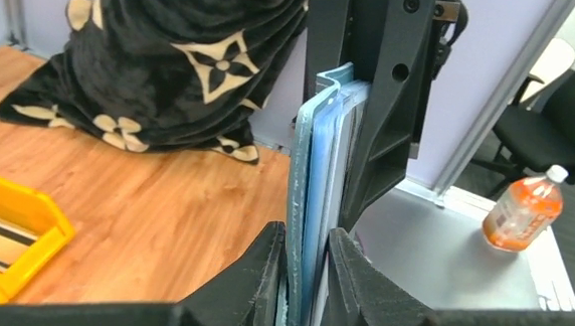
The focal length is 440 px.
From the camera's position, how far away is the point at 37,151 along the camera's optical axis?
29.74 inches

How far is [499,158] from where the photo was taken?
2.614 meters

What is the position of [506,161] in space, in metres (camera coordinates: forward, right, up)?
(2.566, 1.332, 0.009)

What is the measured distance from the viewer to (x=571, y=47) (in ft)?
9.018

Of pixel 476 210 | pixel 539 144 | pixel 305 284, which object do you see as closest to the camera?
pixel 305 284

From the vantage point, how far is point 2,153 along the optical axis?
2.403ft

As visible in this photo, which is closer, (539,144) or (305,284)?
(305,284)

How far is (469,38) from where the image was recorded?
0.779 m

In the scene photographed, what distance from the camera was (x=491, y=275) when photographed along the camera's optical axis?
82.1 centimetres

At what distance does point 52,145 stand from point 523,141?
7.241ft

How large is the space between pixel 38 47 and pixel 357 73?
3.316 ft

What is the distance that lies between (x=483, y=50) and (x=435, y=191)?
1.080ft

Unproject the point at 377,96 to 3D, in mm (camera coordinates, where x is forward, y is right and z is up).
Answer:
(204, 43, 31)

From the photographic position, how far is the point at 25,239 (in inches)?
24.17

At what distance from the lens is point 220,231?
728mm

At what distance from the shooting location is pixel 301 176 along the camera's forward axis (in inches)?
4.55

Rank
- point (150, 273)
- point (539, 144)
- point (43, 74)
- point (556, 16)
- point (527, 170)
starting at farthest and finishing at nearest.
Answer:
point (527, 170) > point (539, 144) > point (43, 74) > point (556, 16) > point (150, 273)

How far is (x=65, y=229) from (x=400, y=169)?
531 millimetres

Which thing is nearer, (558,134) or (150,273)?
(150,273)

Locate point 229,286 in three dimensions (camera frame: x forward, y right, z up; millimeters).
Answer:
(90, -12, -26)

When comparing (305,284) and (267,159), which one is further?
(267,159)

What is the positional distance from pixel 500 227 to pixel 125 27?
78.5 centimetres

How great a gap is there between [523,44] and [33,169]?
0.867 m
